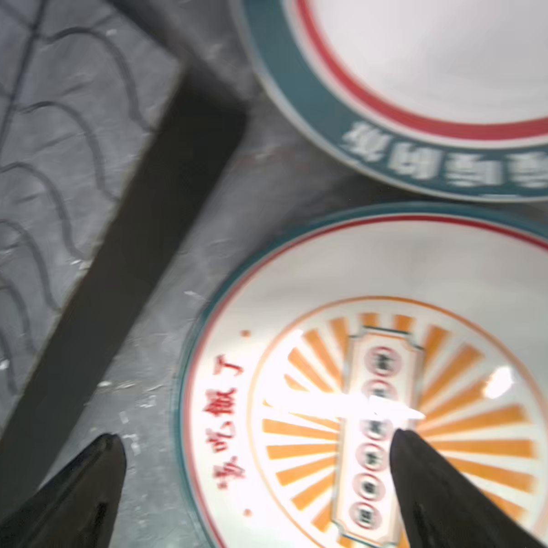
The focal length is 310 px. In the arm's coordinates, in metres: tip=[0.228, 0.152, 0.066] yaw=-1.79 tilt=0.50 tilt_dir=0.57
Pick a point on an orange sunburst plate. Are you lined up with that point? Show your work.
Orange sunburst plate: pixel (468, 380)
Going straight down, the gripper lands at: (301, 372)
Gap right in the picture ≈ 0.070 m
Gap up in the picture ≈ 0.005 m (measured in the arm's xy plane; from this camera angle, the point appears below the landing spot)
Picture right, in the arm's axes = (cos(yaw), sin(yaw)) = (cos(-1.79), sin(-1.79)) = (-0.217, -0.976)
Picture up, in the arm's axes = (-sin(yaw), cos(yaw)) = (0.976, -0.217)
Move = gap right * picture right + gap up * picture up = 0.070 * (-0.217, -0.976) + 0.005 * (0.976, -0.217) = (-0.010, -0.069) m
Target = tip + move = (0.228, 0.152) + (-0.010, -0.069) = (0.218, 0.083) m
Distance to move = sqrt((-0.010)^2 + (-0.069)^2) = 0.070 m
Lined up (within 0.02 m)? 0.070 >= 0.02, so no
